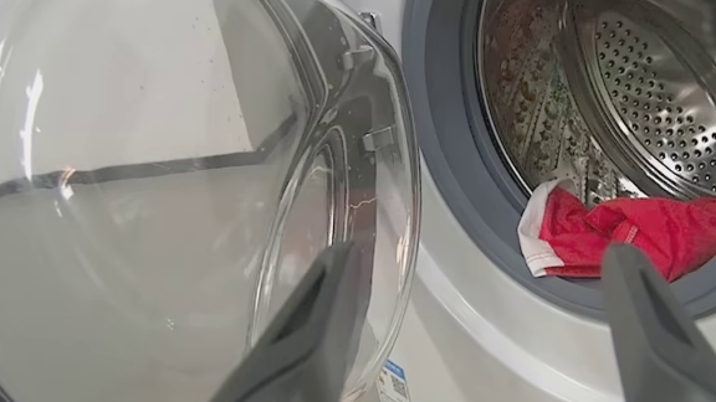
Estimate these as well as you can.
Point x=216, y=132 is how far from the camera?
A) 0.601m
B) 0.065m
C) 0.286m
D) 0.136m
C
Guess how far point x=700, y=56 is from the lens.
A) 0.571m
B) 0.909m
A
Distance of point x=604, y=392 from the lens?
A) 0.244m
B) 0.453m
B
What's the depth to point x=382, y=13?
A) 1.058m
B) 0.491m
B
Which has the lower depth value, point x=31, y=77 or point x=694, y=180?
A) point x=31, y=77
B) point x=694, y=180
A
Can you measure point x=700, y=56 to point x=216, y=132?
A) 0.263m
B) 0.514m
B
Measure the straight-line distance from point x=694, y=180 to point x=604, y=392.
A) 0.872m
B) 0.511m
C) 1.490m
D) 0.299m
D
